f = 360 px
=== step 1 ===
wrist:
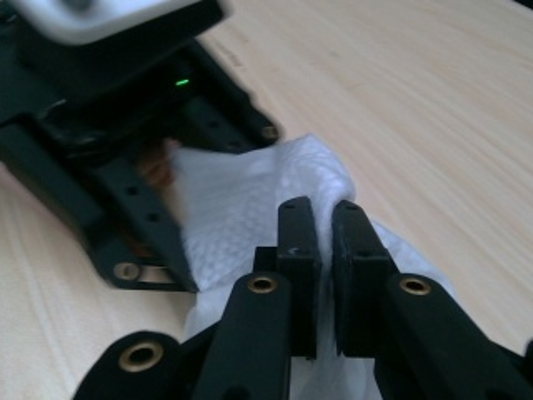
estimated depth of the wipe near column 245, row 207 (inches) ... 4.4
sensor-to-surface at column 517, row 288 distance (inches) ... 7.2
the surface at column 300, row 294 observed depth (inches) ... 2.9
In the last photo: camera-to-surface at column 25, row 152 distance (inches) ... 3.9
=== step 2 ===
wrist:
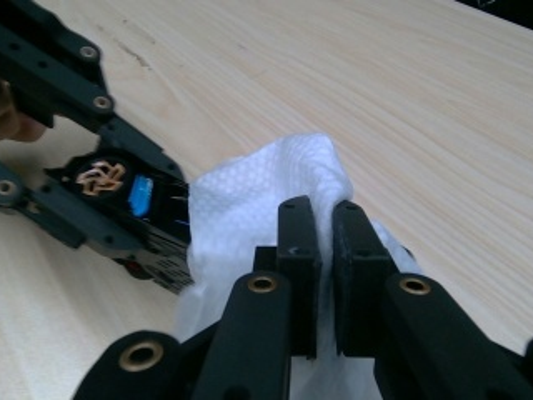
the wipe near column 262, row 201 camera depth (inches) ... 4.5
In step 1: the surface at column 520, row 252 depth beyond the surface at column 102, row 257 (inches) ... 3.5
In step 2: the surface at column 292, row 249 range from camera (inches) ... 3.0
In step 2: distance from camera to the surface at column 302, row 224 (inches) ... 3.4
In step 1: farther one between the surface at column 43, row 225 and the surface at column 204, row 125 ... surface at column 43, row 225
